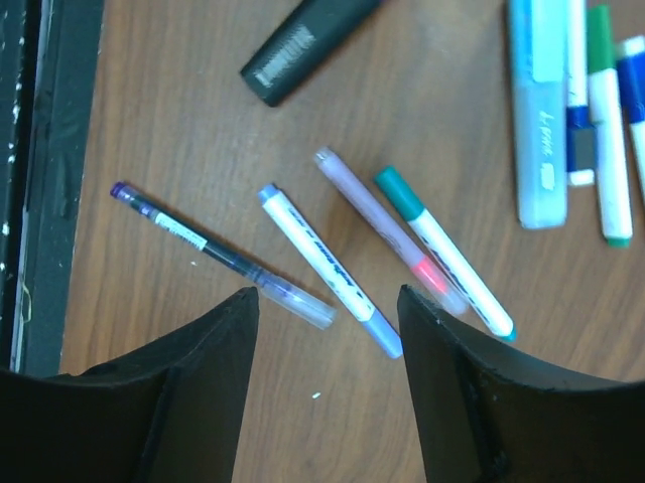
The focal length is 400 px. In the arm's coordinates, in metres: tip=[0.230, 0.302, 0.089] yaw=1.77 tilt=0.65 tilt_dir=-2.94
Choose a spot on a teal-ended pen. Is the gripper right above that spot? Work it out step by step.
Teal-ended pen: pixel (393, 185)
Where the gripper would land: (327, 251)
Gap right in the image ≈ 0.034 m
Gap up in the image ≈ 0.036 m
Image right, in the arm's axes = (cos(yaw), sin(yaw)) = (cos(1.77), sin(1.77)) = (-0.198, 0.980)
Image up, in the arm's axes = (-sin(yaw), cos(yaw)) = (-0.980, -0.198)
Move = gap right × image right + gap up × image up = 0.034 × (-0.198, 0.980) + 0.036 × (-0.980, -0.198) = (-0.042, 0.026) m
New position = tip + move = (0.230, 0.302) + (-0.042, 0.026) = (0.188, 0.328) m
Length of the move = √((-0.042)² + 0.026²) = 0.049 m
Lined up (within 0.02 m)? 0.049 ≥ 0.02, so no
